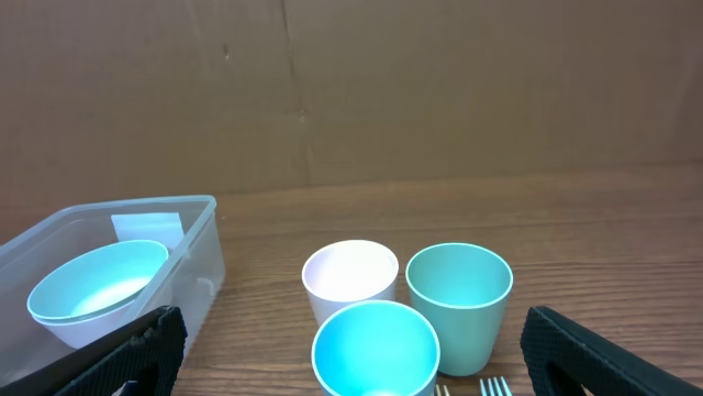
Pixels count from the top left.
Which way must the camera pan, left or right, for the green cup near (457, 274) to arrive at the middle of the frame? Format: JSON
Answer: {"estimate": "right"}
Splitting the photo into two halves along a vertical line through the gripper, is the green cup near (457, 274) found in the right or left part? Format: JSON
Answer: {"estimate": "right"}
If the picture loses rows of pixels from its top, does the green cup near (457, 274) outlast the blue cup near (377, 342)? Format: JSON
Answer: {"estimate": "no"}
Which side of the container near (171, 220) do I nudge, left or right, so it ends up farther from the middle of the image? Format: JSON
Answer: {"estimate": "right"}
